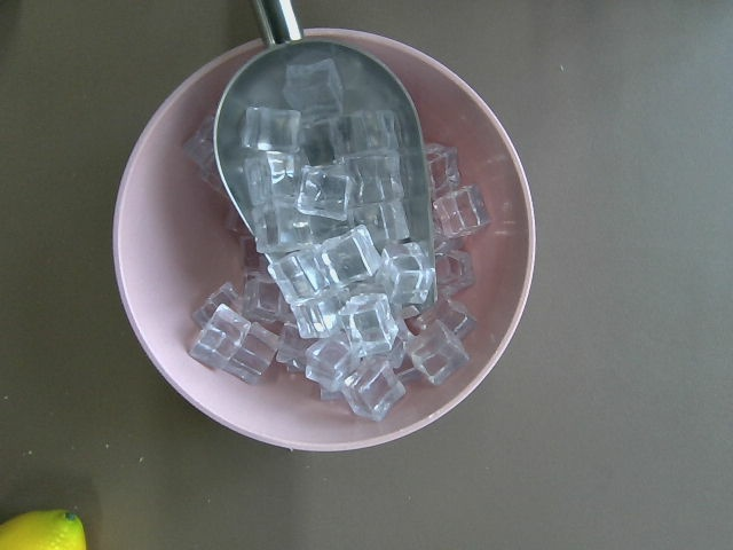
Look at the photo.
Compute the depth of the metal scoop at (385, 86) in camera coordinates. Round it.
24cm
Am I right that the surface at (709, 361) is closer to the camera than the surface at (229, 409), or not? Write 1 for yes and 0 for no.
0
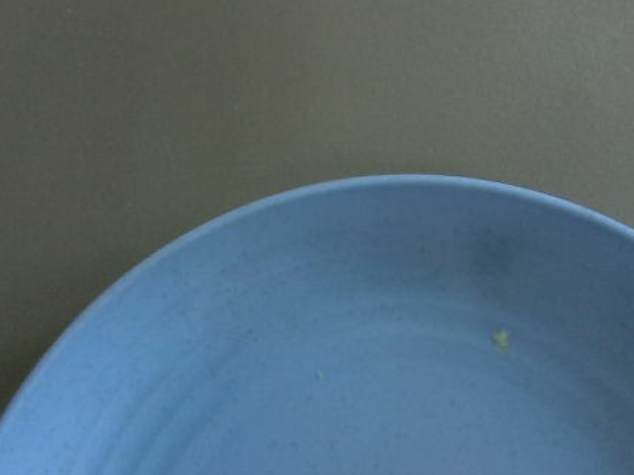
Compute the depth of the surface at (206, 93) in camera coordinates. Round it.
22cm
Am I right that the surface at (405, 426) is closer to the camera than the surface at (95, 133), or not? Write 1 for yes and 0 for no.
1
